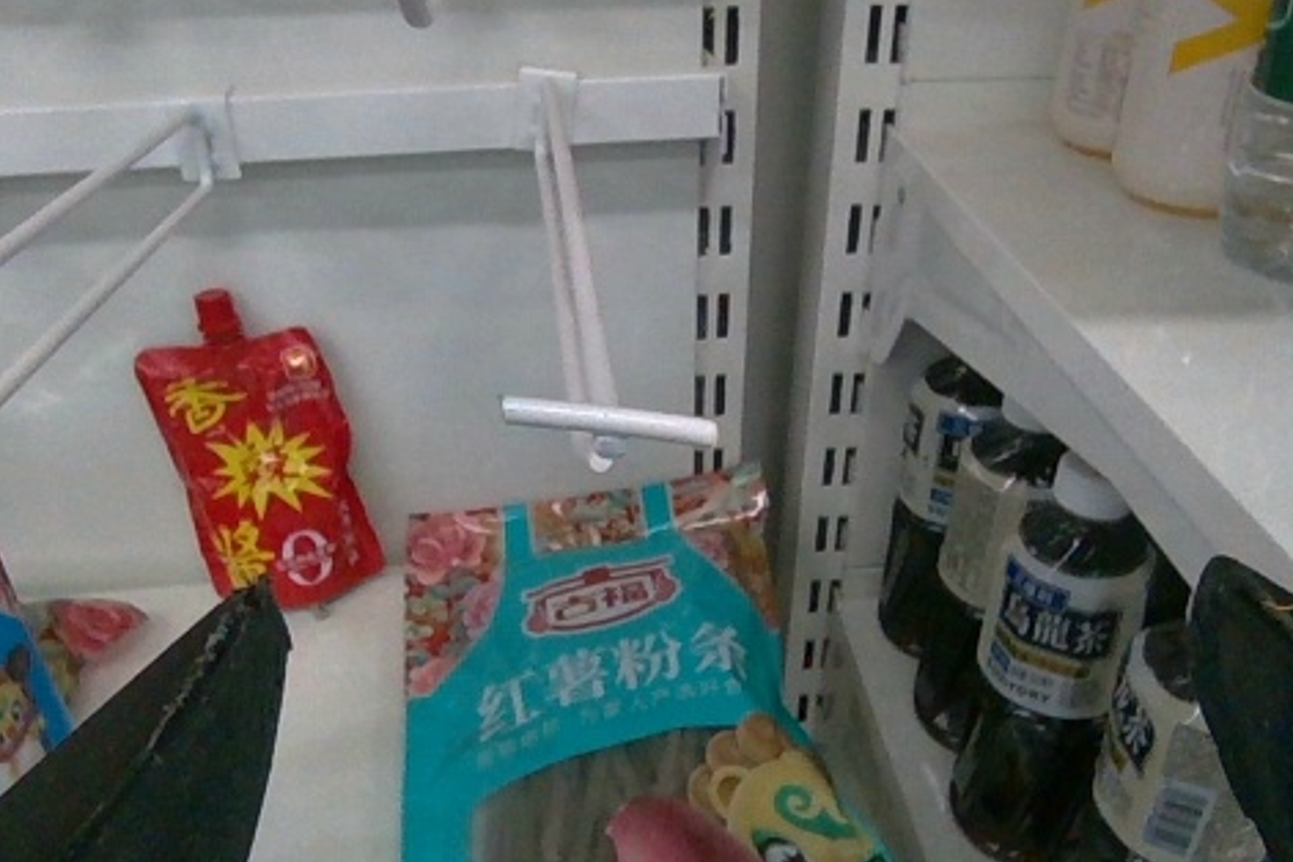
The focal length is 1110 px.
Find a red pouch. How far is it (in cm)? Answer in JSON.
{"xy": [251, 413], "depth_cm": 56.4}
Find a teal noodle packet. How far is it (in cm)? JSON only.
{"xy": [635, 844], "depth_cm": 41.6}
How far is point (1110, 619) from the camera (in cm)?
43.8
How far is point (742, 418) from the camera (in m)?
0.639
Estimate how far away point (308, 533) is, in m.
0.587
